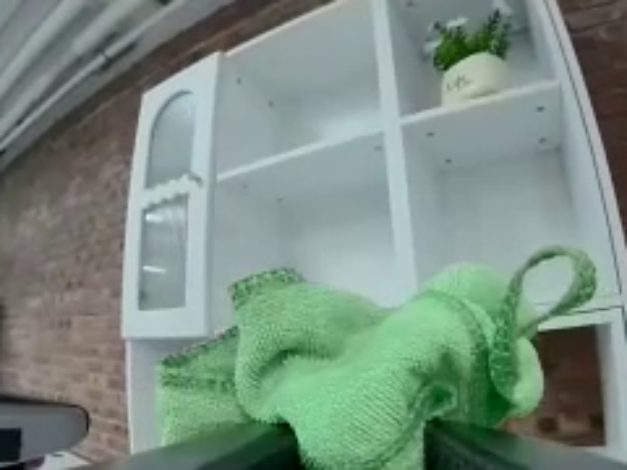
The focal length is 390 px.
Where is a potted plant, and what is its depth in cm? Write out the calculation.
Pixel: (471, 53)
Edges: (434, 52), (505, 52)
Size in the image = 505 − 434 = 71 px
Real size ≈ 11.9 cm
Distance = focal length × real size / size in the image = 390 × 11.9 / 71 = 65.4 cm
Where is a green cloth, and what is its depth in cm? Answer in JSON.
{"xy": [356, 377], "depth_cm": 9.6}
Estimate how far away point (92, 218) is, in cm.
155.6
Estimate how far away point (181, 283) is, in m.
0.77
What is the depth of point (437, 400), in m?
0.10
